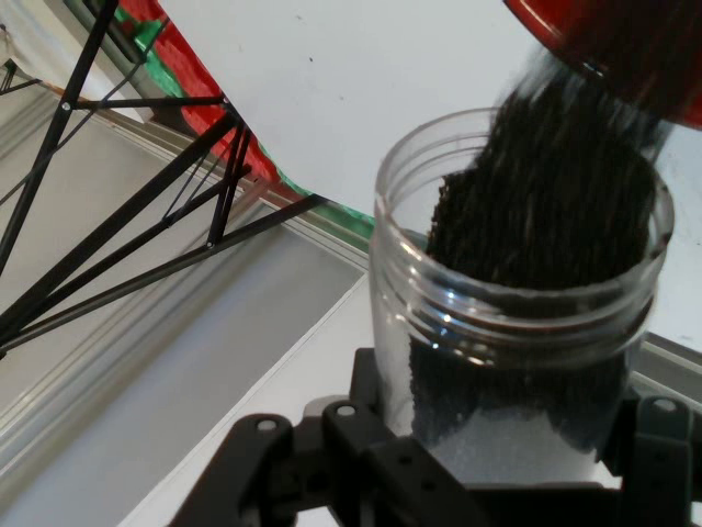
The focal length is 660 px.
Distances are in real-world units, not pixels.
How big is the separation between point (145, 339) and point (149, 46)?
0.439 metres

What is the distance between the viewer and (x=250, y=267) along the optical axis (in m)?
1.079

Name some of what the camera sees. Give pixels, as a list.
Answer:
- jar [514, 295]

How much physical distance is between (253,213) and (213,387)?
0.311 metres

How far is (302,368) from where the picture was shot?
2.854 ft

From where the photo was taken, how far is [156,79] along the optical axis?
1.130 meters

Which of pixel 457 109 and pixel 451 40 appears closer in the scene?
pixel 451 40

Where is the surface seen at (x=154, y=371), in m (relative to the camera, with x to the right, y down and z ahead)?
(-0.297, 0.163, 1.003)

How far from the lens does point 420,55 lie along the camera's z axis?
0.384 meters

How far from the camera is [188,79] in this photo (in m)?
0.987

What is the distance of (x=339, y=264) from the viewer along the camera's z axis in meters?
0.982

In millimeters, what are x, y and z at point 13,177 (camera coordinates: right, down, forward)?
(-964, -246, 1912)

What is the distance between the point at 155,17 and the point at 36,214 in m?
0.836

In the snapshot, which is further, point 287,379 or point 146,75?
point 146,75

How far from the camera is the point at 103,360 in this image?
1019 mm

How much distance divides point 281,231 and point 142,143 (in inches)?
26.74

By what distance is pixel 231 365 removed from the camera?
937 mm

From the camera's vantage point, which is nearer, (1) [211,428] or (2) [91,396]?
(1) [211,428]
